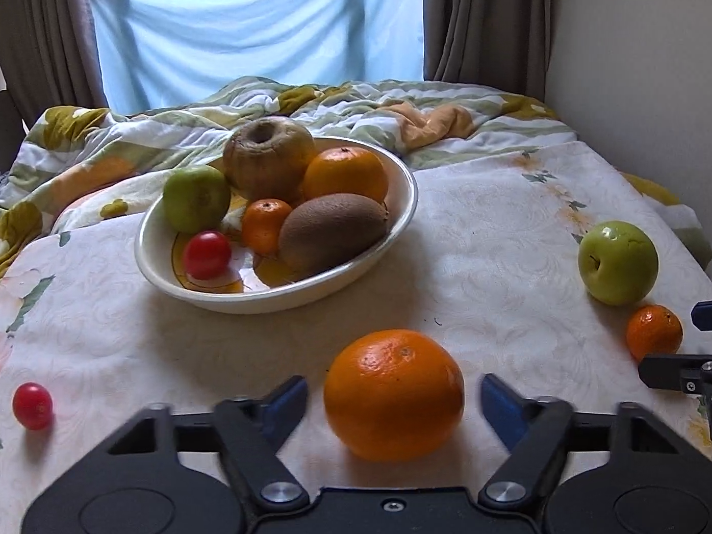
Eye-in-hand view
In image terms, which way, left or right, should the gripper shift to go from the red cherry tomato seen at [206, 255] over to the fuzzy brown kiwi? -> right
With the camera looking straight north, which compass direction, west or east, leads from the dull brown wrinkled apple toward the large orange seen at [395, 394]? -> east
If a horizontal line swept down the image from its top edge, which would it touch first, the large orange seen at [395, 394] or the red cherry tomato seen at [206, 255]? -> the red cherry tomato
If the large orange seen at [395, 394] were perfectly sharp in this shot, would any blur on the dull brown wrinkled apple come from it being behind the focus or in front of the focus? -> behind the focus
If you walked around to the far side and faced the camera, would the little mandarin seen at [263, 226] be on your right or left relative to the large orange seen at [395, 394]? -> right
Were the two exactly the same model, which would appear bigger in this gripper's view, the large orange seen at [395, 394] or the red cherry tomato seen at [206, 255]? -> the large orange
